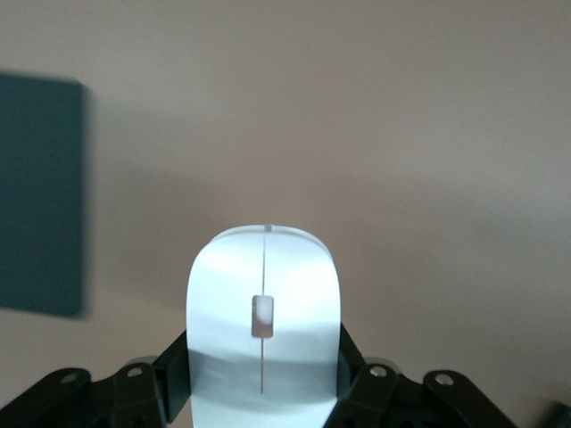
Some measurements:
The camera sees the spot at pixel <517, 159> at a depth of eleven inches.
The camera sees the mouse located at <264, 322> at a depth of five inches.
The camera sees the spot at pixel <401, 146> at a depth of eleven inches.
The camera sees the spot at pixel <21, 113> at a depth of eleven inches.
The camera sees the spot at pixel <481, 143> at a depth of eleven inches.
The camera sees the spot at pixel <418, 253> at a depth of eleven inches.
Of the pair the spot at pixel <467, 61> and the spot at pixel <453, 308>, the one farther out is the spot at pixel <453, 308>.
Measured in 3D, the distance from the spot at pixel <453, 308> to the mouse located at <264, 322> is nine inches.
